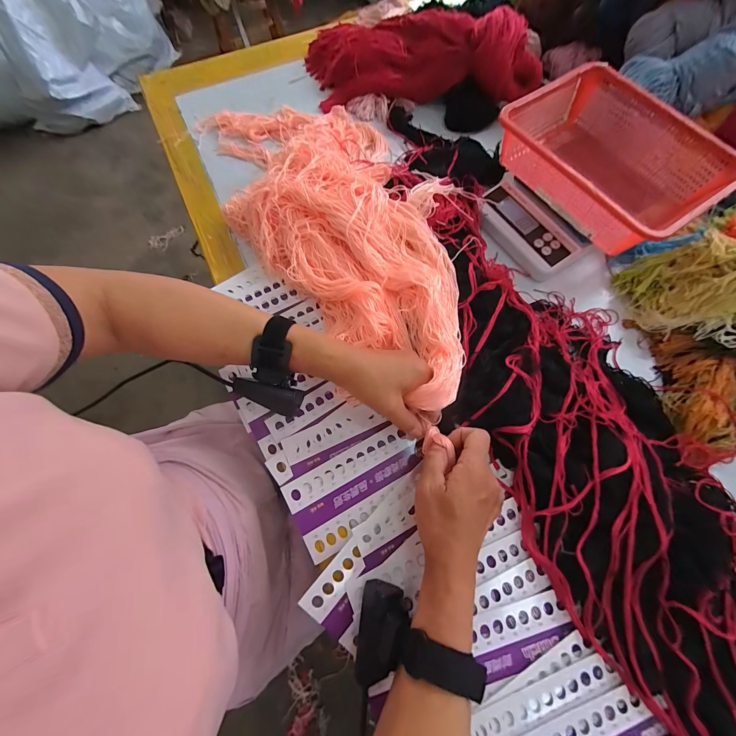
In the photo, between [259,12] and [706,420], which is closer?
[706,420]

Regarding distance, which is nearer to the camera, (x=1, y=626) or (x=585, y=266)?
(x=1, y=626)

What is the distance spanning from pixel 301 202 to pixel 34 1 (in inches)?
65.60

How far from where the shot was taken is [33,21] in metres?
1.131

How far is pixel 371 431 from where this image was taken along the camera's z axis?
1.194ft

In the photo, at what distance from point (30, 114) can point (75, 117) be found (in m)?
0.210

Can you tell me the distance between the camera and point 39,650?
0.134 metres

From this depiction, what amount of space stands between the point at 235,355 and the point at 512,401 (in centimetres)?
28.9

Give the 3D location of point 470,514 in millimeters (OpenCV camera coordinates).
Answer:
(89, 127, 272)

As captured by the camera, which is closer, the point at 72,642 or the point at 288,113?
the point at 72,642

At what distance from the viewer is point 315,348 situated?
0.963ft

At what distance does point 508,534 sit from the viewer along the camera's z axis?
32.6 cm

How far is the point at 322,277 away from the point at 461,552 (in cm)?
32.4

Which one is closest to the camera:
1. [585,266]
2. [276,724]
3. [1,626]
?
[1,626]

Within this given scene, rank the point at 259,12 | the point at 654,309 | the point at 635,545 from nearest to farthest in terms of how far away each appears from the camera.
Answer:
the point at 635,545 < the point at 654,309 < the point at 259,12

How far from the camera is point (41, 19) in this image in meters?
1.126

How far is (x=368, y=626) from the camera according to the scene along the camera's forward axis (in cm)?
27.3

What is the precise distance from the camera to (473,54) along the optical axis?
0.472 meters

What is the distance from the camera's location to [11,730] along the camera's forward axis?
0.119 m

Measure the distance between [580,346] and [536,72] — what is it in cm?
44.6

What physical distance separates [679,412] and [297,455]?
44.3cm

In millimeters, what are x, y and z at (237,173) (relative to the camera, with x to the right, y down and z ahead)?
(-215, -319, 514)

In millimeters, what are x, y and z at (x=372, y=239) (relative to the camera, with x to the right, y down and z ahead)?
(6, -156, 378)
